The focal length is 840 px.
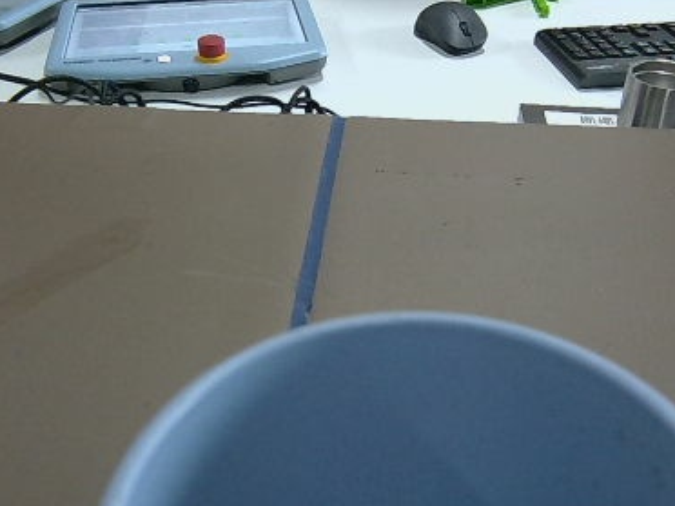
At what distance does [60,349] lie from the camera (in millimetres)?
408

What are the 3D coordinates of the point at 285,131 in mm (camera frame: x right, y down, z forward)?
(-37, -87, 595)

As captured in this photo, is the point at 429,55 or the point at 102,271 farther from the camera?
the point at 429,55

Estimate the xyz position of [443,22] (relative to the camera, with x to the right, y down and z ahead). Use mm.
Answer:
(125, -271, 978)

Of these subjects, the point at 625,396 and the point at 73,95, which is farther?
the point at 73,95

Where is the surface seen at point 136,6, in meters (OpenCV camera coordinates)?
(-0.241, -0.297, 1.001)

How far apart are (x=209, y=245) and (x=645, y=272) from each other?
0.799ft

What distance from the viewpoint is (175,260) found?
46.9cm

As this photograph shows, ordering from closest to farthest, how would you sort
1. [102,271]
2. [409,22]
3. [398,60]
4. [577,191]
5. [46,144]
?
[102,271], [577,191], [46,144], [398,60], [409,22]

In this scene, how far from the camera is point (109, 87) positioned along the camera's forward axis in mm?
847

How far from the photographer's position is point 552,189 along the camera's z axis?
53.4 centimetres

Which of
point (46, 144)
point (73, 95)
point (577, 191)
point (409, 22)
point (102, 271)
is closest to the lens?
point (102, 271)

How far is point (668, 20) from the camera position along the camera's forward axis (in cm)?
106.1

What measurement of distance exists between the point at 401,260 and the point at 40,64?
2.060 feet

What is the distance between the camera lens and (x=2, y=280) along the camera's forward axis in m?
0.45

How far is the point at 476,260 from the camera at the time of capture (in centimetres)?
47.1

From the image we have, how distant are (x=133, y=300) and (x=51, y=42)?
22.36 inches

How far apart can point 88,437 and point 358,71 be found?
0.64 m

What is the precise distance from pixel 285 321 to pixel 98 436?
0.11 m

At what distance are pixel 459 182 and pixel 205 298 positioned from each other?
19.0cm

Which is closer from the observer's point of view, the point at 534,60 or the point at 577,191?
the point at 577,191

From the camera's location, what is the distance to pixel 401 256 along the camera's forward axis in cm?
47.4

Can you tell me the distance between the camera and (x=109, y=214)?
506mm
